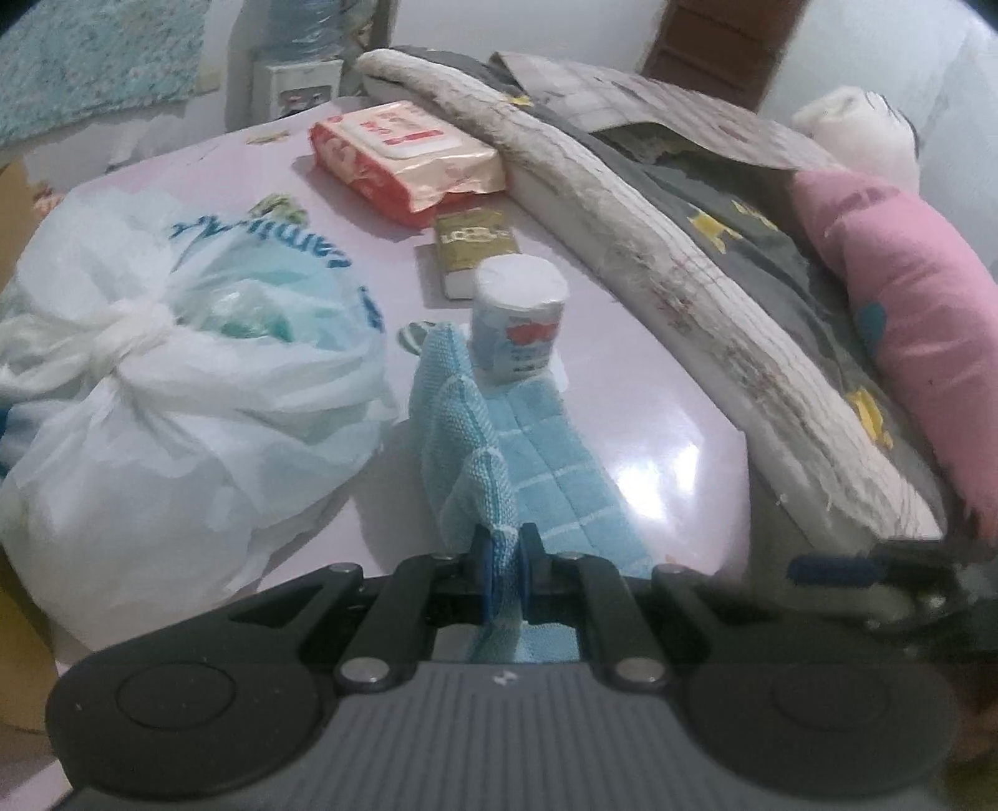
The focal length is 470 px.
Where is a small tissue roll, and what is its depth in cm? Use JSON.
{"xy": [521, 315], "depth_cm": 21.6}
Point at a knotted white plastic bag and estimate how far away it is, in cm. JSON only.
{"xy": [169, 400], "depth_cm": 12.2}
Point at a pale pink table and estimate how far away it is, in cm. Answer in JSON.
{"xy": [662, 400], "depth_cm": 27.9}
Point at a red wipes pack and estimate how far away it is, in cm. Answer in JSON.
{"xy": [406, 156], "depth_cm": 32.0}
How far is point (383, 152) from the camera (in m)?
0.321
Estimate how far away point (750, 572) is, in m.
0.227
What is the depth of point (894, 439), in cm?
29.2
